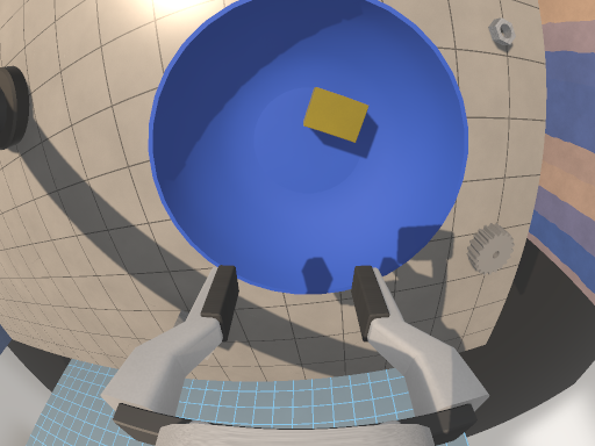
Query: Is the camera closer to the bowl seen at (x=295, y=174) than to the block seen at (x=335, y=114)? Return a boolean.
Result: false
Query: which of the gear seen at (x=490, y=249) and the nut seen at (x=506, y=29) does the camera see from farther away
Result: gear
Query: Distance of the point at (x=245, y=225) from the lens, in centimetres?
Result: 19.1
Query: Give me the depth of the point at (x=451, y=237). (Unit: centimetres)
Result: 21.9
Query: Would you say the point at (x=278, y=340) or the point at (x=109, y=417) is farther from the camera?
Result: point at (x=109, y=417)
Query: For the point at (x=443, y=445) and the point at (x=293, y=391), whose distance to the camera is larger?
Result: point at (x=293, y=391)
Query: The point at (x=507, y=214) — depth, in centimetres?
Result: 20.7
